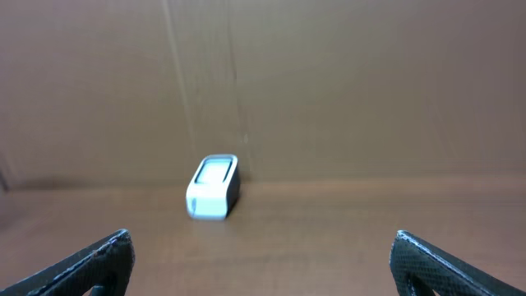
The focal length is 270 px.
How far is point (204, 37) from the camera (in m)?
0.599
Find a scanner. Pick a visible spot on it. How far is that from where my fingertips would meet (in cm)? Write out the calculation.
Where the fingertips would meet: pixel (260, 244), depth ≈ 9.5 cm
Scanner: pixel (213, 188), depth ≈ 53.0 cm
Ahead = object depth − fingertip depth = 53.0 − 9.5 = 43.5 cm
Right of the fingertips ≈ -9.4 cm
Down from the fingertips ≈ 4.9 cm
Total distance = √(ahead² + right² + down²) = √(43.5² + (-9.4)² + 4.9²) = 44.8 cm
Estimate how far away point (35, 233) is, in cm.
58.7
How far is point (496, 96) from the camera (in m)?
0.521
